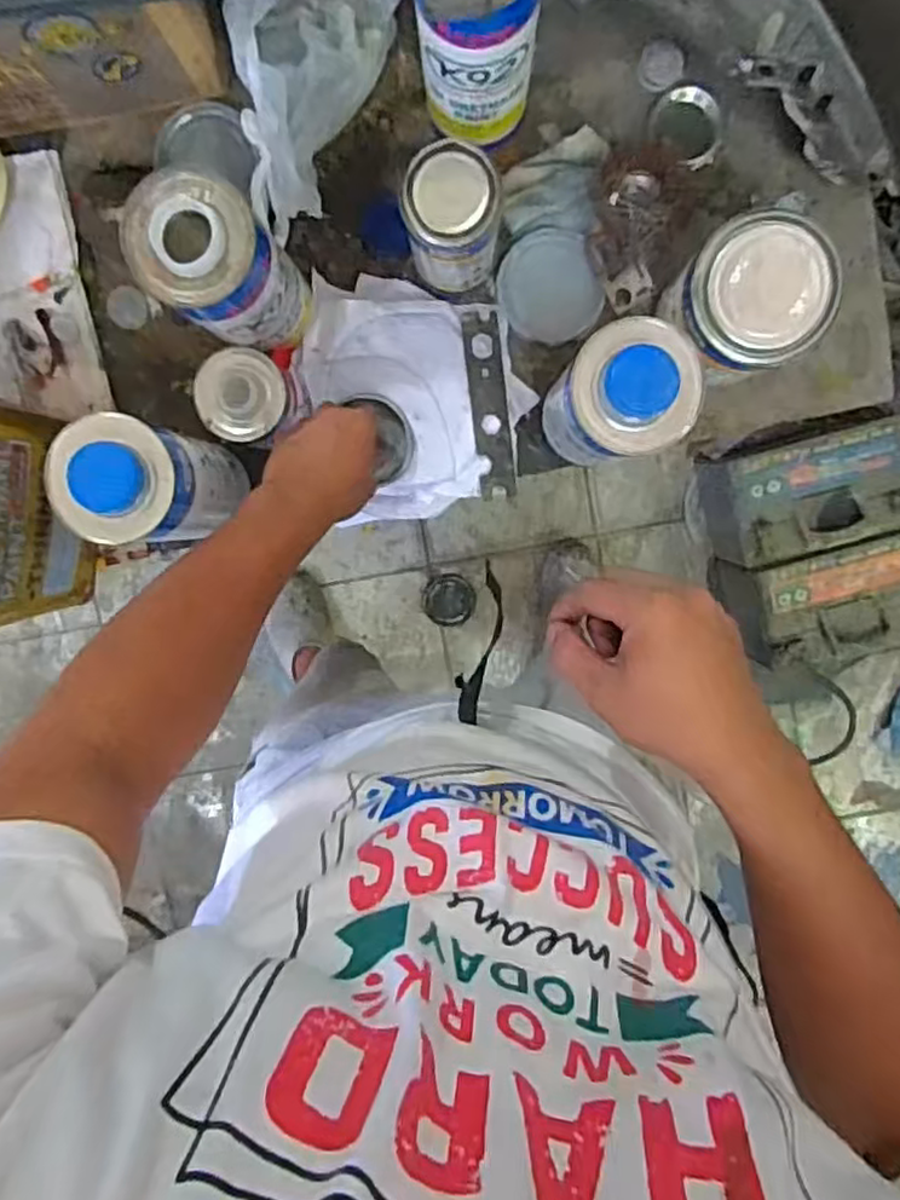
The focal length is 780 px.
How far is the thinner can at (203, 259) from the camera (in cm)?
56.2
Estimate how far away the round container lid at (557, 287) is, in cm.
66.8
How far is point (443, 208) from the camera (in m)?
0.560
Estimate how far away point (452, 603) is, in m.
1.426
